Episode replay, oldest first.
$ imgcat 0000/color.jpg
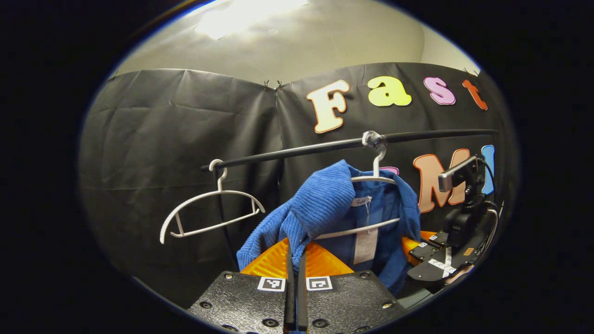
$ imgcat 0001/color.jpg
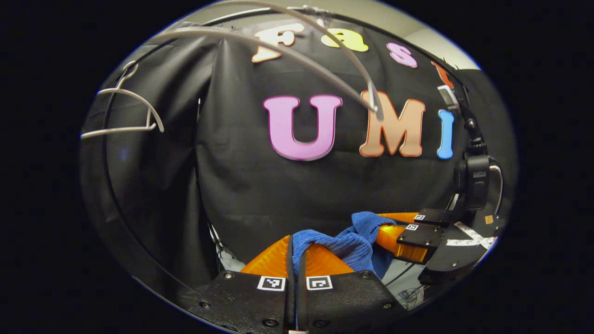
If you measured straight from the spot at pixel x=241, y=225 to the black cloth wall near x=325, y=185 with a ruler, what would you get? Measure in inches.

16.6 inches

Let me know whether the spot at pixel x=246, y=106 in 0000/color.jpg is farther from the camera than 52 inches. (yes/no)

no

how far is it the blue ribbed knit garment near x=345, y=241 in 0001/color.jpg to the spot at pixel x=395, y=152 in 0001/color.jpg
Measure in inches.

22.1 inches

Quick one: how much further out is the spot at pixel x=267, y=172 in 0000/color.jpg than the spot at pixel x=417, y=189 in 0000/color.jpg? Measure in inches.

11.9 inches

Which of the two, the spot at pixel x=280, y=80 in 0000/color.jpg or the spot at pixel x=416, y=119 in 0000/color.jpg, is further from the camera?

the spot at pixel x=280, y=80 in 0000/color.jpg

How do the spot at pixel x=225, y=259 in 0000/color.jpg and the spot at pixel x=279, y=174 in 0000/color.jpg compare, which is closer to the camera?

the spot at pixel x=225, y=259 in 0000/color.jpg

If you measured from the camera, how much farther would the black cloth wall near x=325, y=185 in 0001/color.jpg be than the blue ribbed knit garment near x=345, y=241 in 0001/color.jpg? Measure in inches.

18.0 inches

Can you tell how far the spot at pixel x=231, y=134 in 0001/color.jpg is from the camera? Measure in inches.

22.7 inches

